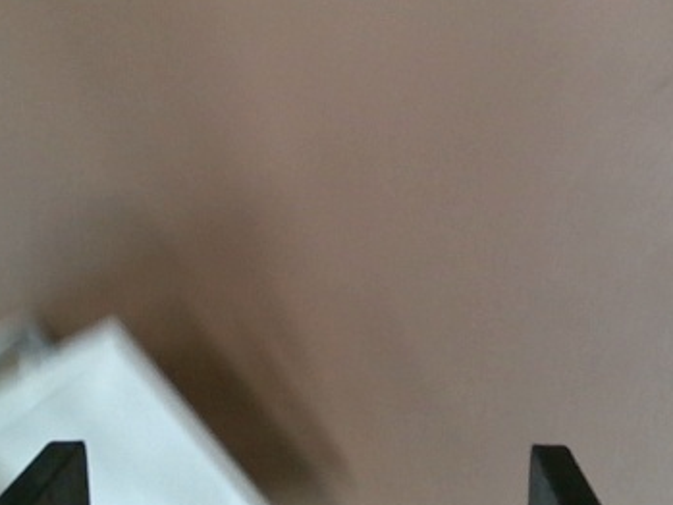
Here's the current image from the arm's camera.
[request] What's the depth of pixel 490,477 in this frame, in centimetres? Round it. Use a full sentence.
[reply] In this image, the depth of pixel 490,477 is roughly 51 cm.
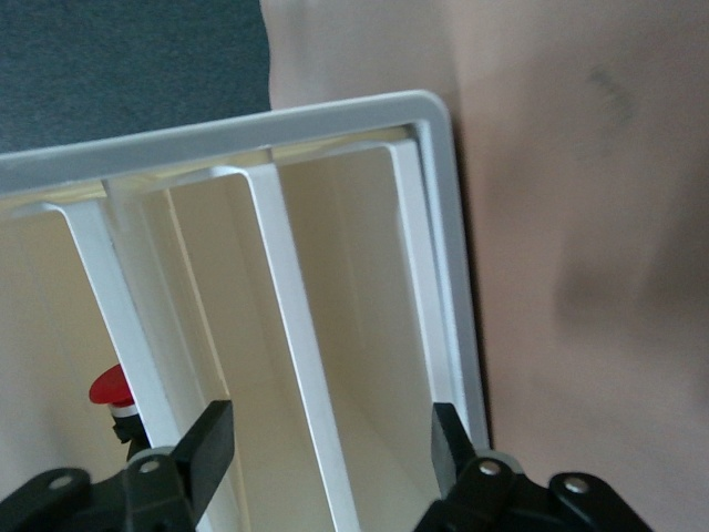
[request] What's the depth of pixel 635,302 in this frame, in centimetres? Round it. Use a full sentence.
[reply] In this image, the depth of pixel 635,302 is roughly 13 cm.
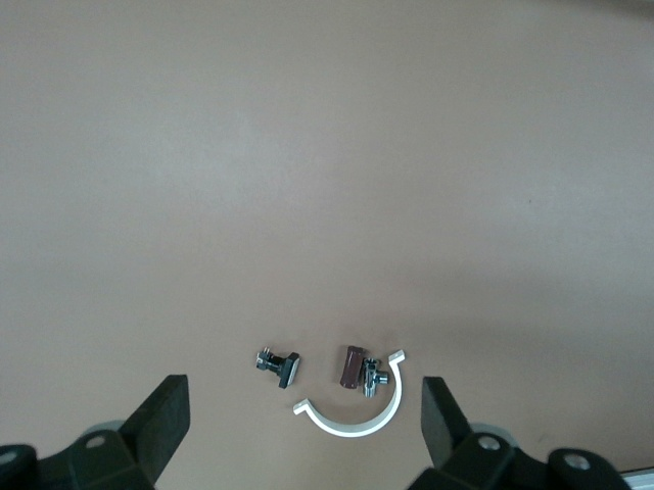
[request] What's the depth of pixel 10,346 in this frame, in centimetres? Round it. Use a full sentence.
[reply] In this image, the depth of pixel 10,346 is roughly 66 cm.
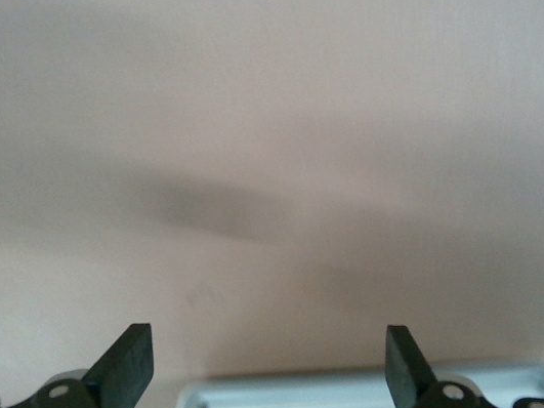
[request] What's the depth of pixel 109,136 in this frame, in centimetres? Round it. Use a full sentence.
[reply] In this image, the depth of pixel 109,136 is roughly 24 cm.
